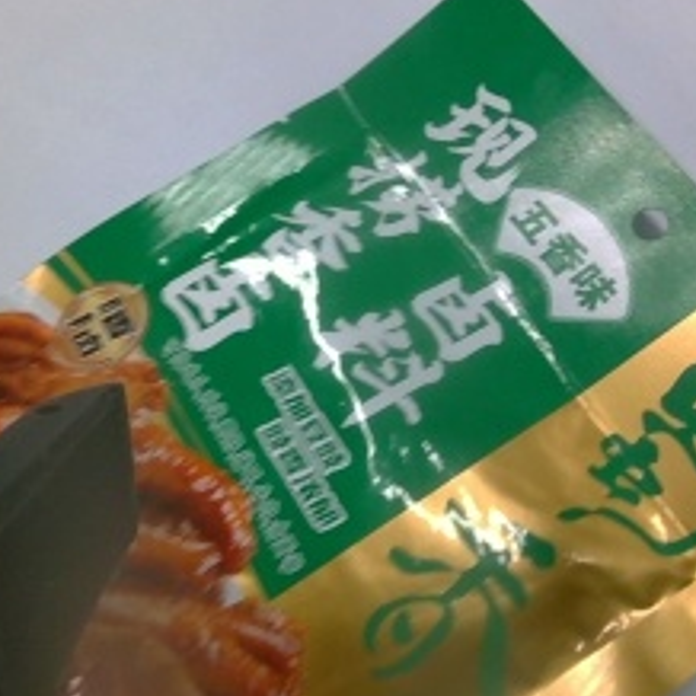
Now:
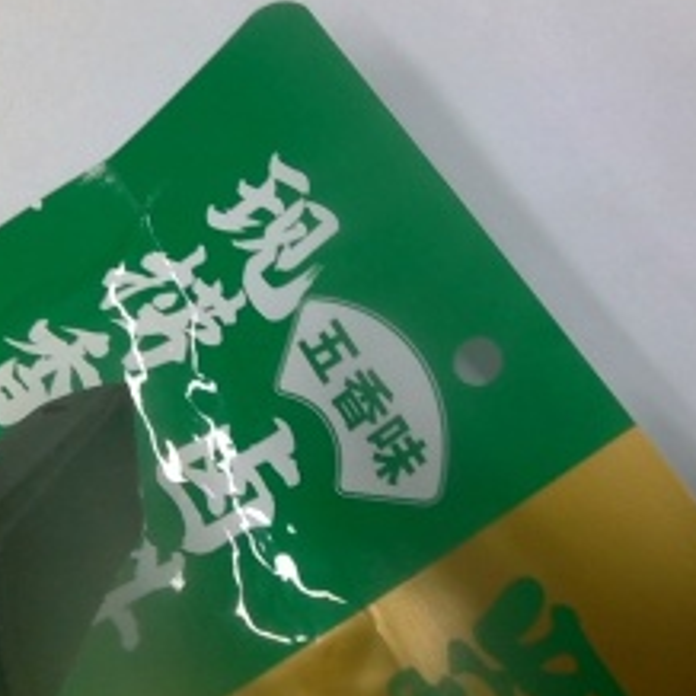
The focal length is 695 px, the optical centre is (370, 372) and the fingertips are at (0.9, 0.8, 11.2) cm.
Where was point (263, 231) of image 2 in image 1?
[474, 140]
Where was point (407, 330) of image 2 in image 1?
[595, 206]
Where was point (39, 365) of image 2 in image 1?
[308, 232]
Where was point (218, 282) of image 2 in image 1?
[439, 177]
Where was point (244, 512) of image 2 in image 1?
[480, 334]
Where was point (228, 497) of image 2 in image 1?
[467, 324]
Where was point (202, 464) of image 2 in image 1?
[444, 302]
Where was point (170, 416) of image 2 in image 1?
[415, 270]
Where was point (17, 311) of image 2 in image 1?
[280, 195]
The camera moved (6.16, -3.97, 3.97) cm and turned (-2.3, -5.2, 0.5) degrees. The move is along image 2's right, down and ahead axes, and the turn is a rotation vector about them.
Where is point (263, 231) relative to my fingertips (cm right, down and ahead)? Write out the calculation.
Match in image 1: (474, 140)
Lens distortion: small
With the camera's turn undone = (474, 140) rotated by (2.3, 5.2, -0.5) degrees = (539, 103)
Shift in x = 539 - 263 = 276 px
Pixels from centre = 539 - 370 = 169 px
Depth = (focal length * move right - pixels from centre * move ahead) / shift = (695 * 6.16 - 169 * 3.97) / 276 = (4281.2 - 670.93) / 276 = 3610.27 / 276 = 13.1 cm
Right of the camera = (x - centre x) * depth / focal length = (263 - 370) * 13.1 / 695 = -2.0 cm
Down from the camera = (y - centre y) * depth / focal length = (231 - 372) * 13.1 / 695 = -2.7 cm
From the fingertips = (right, down, depth) - fingertips = (-2.0, -2.7, 13.1) - (0.9, 0.8, 11.2) = (-2.9, -3.5, 1.9) cm
Between the fingers? no
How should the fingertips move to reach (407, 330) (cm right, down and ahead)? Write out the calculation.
Match in image 1: (595, 206)
Lens distortion: small
With the camera's turn undone = (595, 206) rotated by (2.3, 5.2, -0.5) degrees = (668, 168)
Shift in x = 668 - 407 = 261 px
Pixels from centre = 668 - 370 = 298 px
Depth = (focal length * move right - pixels from centre * move ahead) / shift = (695 * 6.16 - 298 * 3.97) / 261 = (4281.2 - 1183.06) / 261 = 3098.14 / 261 = 11.9 cm
Right of the camera = (x - centre x) * depth / focal length = (407 - 370) * 11.9 / 695 = 0.6 cm
Down from the camera = (y - centre y) * depth / focal length = (330 - 372) * 11.9 / 695 = -0.7 cm
From the fingertips = (right, down, depth) - fingertips = (0.6, -0.7, 11.9) - (0.9, 0.8, 11.2) = (-0.3, -1.5, 0.7) cm
Between the fingers? maybe
